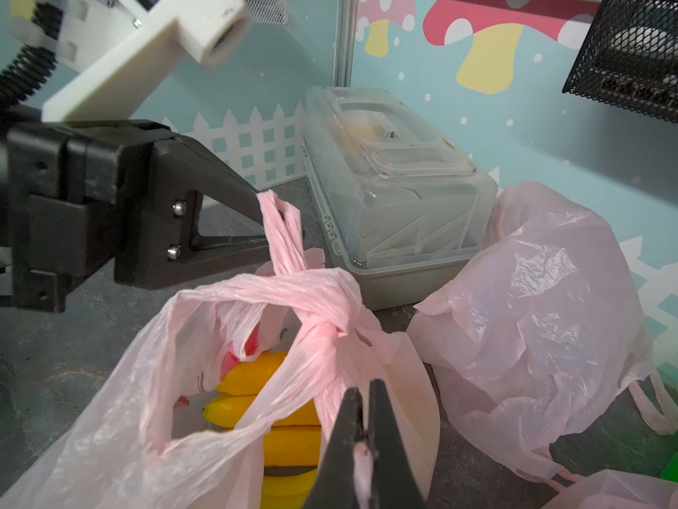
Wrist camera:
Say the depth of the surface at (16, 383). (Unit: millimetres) 371 millimetres
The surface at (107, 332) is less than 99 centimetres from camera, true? Yes
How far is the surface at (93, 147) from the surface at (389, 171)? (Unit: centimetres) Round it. 30 centimetres
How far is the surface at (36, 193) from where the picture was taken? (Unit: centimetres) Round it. 10 centimetres
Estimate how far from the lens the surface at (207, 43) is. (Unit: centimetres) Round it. 12 centimetres
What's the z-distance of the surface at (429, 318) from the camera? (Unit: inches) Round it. 13 inches
